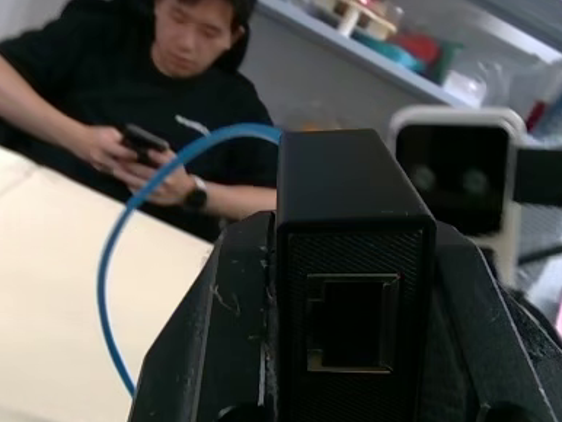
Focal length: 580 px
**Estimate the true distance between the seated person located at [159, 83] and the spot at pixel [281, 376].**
roughly 1113 millimetres

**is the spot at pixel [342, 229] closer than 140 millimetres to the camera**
yes

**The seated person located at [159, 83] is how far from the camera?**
roughly 1128 millimetres

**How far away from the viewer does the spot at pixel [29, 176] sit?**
roughly 655 millimetres

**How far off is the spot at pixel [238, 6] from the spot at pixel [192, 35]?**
roughly 111 millimetres

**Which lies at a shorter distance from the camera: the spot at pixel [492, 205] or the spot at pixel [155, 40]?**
the spot at pixel [492, 205]

